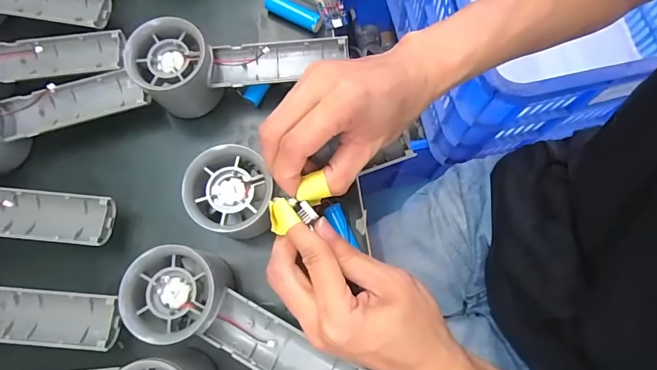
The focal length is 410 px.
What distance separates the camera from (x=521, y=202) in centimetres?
41.8

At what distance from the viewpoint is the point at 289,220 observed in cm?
25.4

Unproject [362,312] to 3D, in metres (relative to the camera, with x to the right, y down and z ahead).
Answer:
(0.019, 0.072, 0.233)

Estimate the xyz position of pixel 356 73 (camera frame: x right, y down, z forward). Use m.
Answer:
(0.016, -0.066, 0.239)

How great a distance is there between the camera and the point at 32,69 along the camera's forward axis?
1.064 ft

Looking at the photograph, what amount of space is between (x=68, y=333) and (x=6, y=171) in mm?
139

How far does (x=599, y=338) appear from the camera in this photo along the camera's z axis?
1.071 feet

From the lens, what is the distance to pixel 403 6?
28.65 inches

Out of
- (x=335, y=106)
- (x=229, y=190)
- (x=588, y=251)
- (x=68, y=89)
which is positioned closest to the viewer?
(x=335, y=106)

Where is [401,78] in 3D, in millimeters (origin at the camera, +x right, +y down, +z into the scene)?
(45, -67, 252)

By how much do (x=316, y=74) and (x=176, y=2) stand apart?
0.670ft

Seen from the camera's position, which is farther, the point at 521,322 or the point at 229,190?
the point at 521,322

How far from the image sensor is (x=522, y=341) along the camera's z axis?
404 millimetres

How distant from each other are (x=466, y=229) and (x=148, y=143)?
336 mm

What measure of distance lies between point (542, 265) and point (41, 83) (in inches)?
17.94

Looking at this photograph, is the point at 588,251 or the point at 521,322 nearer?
the point at 588,251

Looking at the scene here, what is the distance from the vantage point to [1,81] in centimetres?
31.4

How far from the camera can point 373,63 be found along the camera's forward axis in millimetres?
255

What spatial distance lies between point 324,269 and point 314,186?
51 mm

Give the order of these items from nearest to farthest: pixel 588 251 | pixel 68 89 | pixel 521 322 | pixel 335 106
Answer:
pixel 335 106, pixel 68 89, pixel 588 251, pixel 521 322

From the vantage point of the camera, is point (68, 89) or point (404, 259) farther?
point (404, 259)

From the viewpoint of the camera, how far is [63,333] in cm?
28.0

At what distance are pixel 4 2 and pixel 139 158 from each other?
168 millimetres
